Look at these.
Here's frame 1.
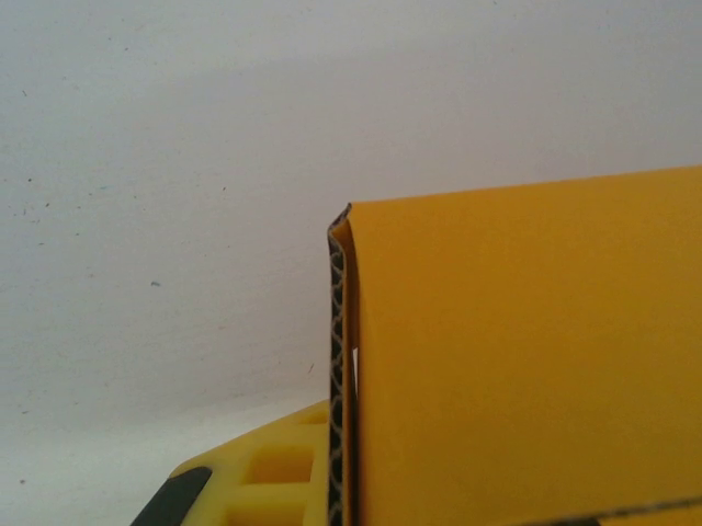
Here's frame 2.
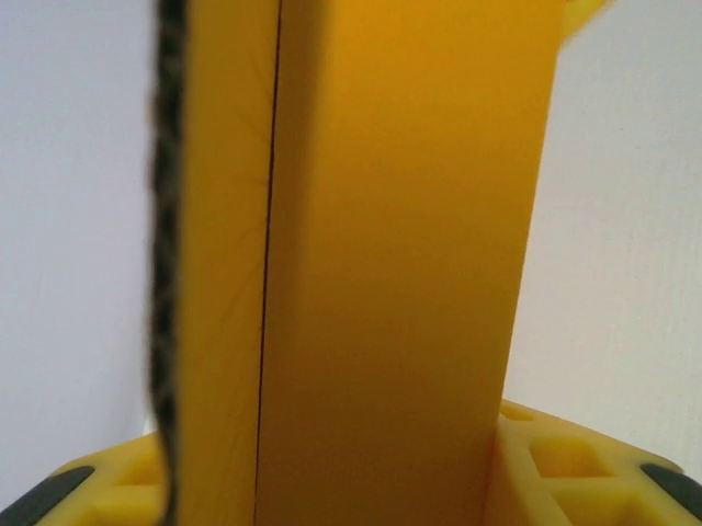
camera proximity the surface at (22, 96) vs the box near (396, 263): The box near (396, 263)
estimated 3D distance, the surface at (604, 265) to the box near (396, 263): 19 cm
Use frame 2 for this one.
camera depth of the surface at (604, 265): 21 cm
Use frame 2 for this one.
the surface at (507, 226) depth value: 7 cm
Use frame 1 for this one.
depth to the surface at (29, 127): 13 cm
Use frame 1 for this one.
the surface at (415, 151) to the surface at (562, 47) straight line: 7 cm
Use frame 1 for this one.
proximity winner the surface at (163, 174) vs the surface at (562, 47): The surface at (163, 174)
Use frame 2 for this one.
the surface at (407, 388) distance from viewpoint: 7 cm
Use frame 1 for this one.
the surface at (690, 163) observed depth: 16 cm
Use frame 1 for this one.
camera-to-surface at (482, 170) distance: 15 cm
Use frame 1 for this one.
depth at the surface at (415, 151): 15 cm
